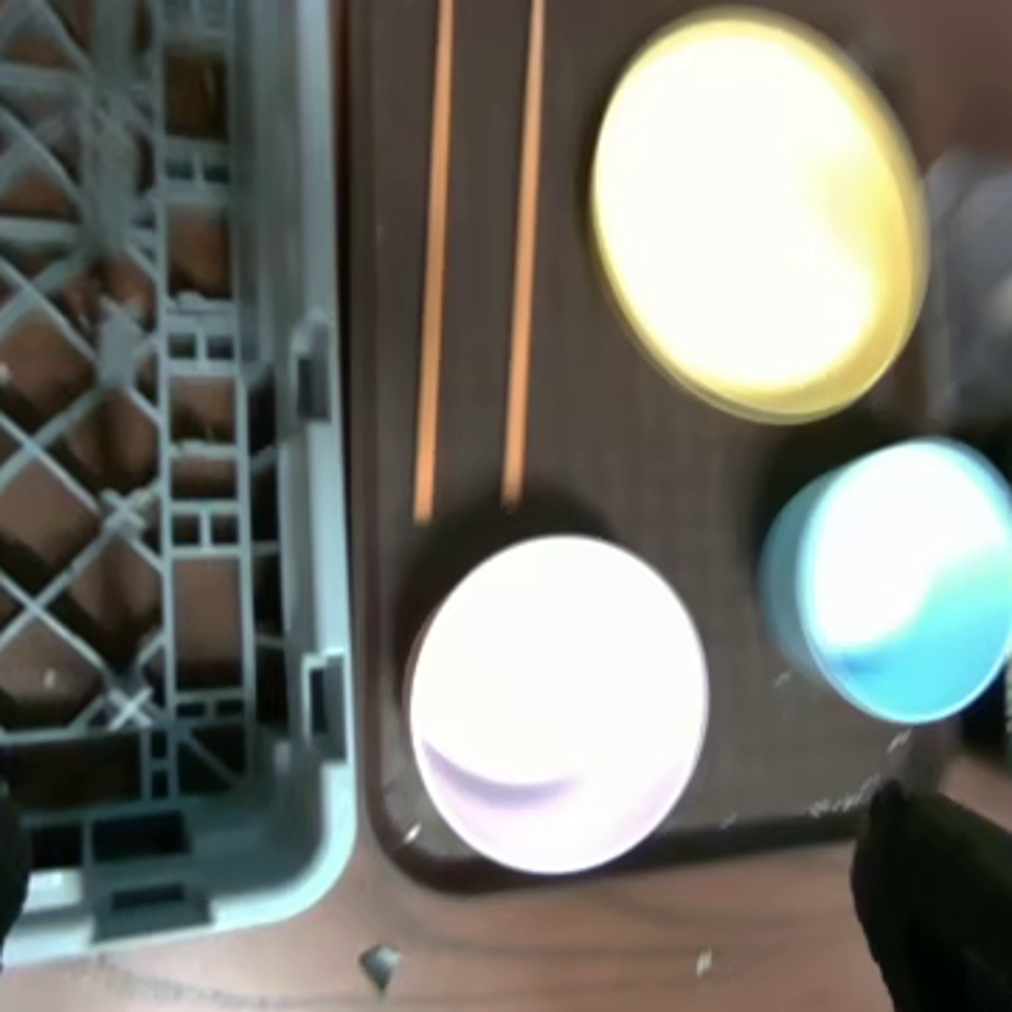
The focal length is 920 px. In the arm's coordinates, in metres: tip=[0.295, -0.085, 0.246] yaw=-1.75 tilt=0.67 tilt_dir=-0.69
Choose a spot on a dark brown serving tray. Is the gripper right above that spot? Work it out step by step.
Dark brown serving tray: pixel (662, 476)
Where the gripper would land: (178, 674)
Offset right in the image ≈ 0.208 m
Offset up in the image ≈ 0.082 m
Image right, in the arm's axes = (cos(yaw), sin(yaw)) = (cos(-1.75), sin(-1.75)) = (-0.178, -0.984)
Image up, in the arm's axes = (-sin(yaw), cos(yaw)) = (0.984, -0.178)
Move = offset right * image right + offset up * image up = 0.208 * (-0.178, -0.984) + 0.082 * (0.984, -0.178) = (0.044, -0.219) m
New position = tip + move = (0.295, -0.085) + (0.044, -0.219) = (0.339, -0.304) m
Length of the move = sqrt(0.044^2 + (-0.219)^2) = 0.223 m
Lined up (within 0.02 m)? 0.223 >= 0.02, so no
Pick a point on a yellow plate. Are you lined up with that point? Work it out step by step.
Yellow plate: pixel (754, 192)
Where the gripper would land: (178, 674)
Offset right in the image ≈ 0.259 m
Offset up in the image ≈ 0.223 m
Image right, in the arm's axes = (cos(yaw), sin(yaw)) = (cos(-1.75), sin(-1.75)) = (-0.178, -0.984)
Image up, in the arm's axes = (-sin(yaw), cos(yaw)) = (0.984, -0.178)
Move = offset right * image right + offset up * image up = 0.259 * (-0.178, -0.984) + 0.223 * (0.984, -0.178) = (0.173, -0.295) m
New position = tip + move = (0.295, -0.085) + (0.173, -0.295) = (0.468, -0.380) m
Length of the move = sqrt(0.173^2 + (-0.295)^2) = 0.342 m
Lined up (within 0.02 m)? 0.342 >= 0.02, so no
